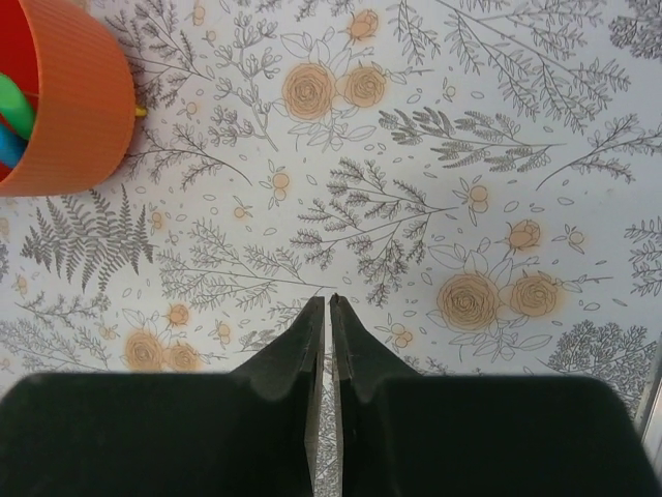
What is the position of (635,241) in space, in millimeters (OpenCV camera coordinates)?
(181, -7, 239)

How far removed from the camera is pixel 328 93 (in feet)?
0.924

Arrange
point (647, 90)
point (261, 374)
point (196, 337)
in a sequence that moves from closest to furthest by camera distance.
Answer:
point (261, 374) → point (647, 90) → point (196, 337)

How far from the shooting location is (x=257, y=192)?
0.308 m

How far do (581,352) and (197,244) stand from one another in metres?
0.287

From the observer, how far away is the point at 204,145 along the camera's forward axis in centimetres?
31.6

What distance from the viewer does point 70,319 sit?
38.3 centimetres

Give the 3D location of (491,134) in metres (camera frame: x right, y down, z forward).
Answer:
(0.101, -0.075, 0.254)

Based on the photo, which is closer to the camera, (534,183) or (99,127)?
(534,183)

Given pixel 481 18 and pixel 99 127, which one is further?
pixel 99 127

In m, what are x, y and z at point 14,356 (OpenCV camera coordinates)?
(-0.325, 0.106, 0.412)

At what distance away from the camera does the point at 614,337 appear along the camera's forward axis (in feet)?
0.816

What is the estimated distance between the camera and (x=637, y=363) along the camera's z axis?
247 millimetres

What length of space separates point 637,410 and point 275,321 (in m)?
0.248

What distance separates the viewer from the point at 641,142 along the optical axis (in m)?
0.231

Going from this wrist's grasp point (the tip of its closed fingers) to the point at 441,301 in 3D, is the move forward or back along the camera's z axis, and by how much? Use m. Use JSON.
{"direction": "forward", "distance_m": 0.128}

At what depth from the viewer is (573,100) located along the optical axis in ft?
0.782

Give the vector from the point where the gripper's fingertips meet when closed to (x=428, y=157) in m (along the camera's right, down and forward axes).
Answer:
(0.065, -0.082, 0.118)

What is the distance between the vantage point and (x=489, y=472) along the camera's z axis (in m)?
0.029

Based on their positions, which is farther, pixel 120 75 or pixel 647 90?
pixel 120 75

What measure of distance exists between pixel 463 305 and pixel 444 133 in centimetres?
11.5

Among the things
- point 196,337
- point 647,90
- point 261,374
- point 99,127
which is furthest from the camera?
point 196,337

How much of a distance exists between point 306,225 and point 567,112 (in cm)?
18.1

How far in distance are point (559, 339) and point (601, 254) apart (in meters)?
0.059

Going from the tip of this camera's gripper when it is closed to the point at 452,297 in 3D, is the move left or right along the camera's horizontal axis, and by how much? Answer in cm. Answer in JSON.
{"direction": "right", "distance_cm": 8.3}

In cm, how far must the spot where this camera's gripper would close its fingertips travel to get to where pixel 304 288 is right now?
15.8

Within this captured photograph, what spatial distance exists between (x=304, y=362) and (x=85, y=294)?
363 mm
